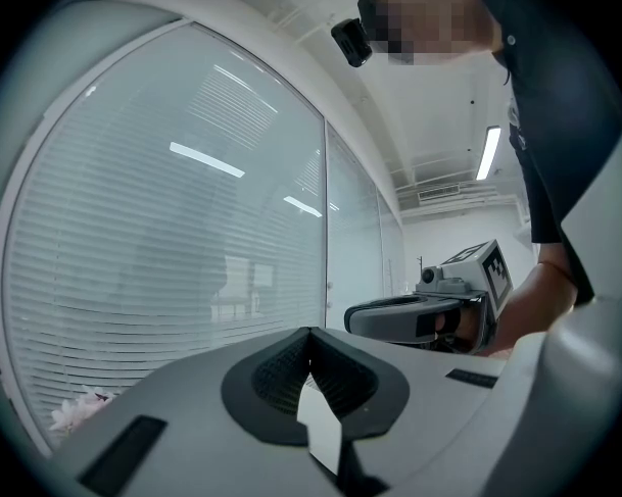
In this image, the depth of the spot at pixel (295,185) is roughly 66.1 cm.
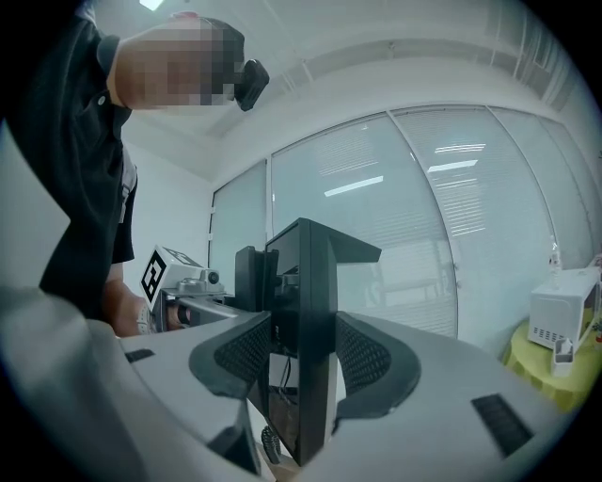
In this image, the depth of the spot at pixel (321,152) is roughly 100.2 cm.
